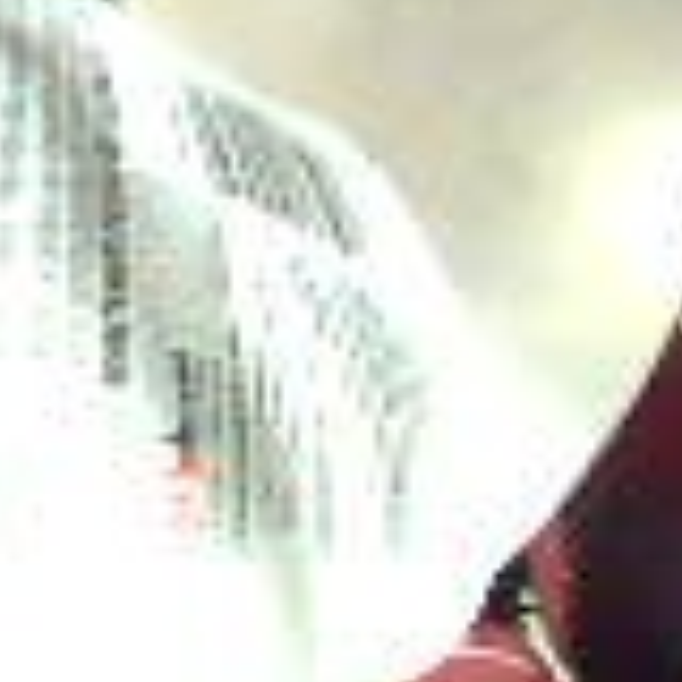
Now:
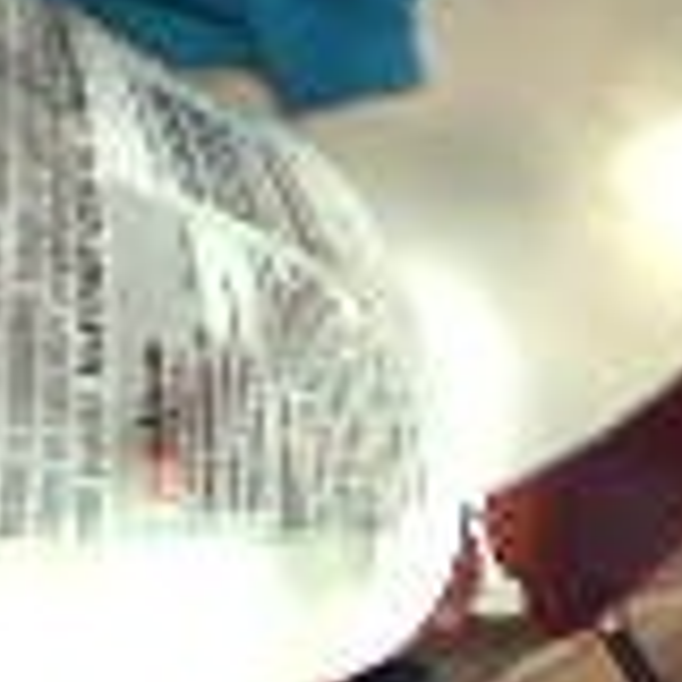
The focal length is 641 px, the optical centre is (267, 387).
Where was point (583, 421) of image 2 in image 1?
[530, 492]
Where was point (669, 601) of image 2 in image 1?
out of view
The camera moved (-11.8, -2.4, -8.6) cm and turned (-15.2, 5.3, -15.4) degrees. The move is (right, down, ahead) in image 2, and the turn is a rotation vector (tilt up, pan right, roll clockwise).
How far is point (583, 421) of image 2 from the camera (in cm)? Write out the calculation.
In image 1: (530, 492)
Lens distortion: too large to triangulate
Depth: about 40.4 cm
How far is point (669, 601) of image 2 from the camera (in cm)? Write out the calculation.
In image 1: out of view, so can't triangulate
Depth: about 195.2 cm
